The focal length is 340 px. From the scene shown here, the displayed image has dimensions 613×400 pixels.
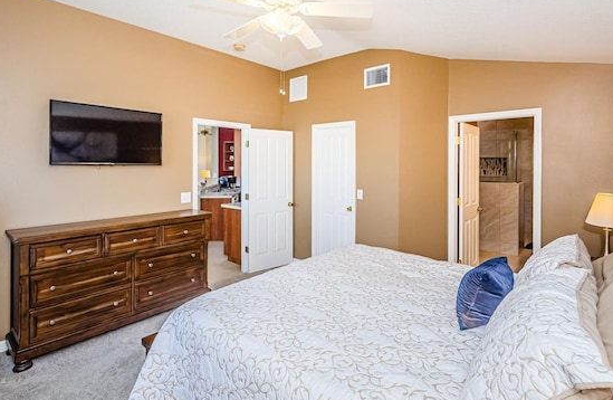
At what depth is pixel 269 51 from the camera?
4410mm

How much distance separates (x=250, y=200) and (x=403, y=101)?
7.76 ft

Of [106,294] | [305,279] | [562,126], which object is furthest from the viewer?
[562,126]

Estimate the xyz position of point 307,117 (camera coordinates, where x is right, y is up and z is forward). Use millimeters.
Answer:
(17, 1209, 4991)

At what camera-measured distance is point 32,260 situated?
255 cm

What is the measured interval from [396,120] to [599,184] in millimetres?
2126

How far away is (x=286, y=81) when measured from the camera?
5.21 meters

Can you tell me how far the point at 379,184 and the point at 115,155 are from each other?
2978 mm

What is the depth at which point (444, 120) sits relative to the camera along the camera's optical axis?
170 inches

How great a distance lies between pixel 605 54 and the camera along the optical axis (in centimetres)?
298

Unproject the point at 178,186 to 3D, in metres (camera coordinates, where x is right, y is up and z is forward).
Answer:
(-1.53, 0.17, 4.03)

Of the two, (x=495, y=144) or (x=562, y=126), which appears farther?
(x=495, y=144)

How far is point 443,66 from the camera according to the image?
167 inches

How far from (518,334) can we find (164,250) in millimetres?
3143

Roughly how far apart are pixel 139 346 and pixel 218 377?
5.76 feet

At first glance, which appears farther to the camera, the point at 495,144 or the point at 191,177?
the point at 495,144

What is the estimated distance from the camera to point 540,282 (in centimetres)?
134

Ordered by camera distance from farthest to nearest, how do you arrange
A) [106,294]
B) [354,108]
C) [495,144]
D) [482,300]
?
[495,144], [354,108], [106,294], [482,300]

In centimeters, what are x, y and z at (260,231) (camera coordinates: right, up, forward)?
(-65, -46, 483)

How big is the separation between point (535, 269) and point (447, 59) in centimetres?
347

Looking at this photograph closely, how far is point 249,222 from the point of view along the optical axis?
4719 mm

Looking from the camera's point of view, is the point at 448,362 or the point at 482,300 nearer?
the point at 448,362

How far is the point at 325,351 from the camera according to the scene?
1351 millimetres
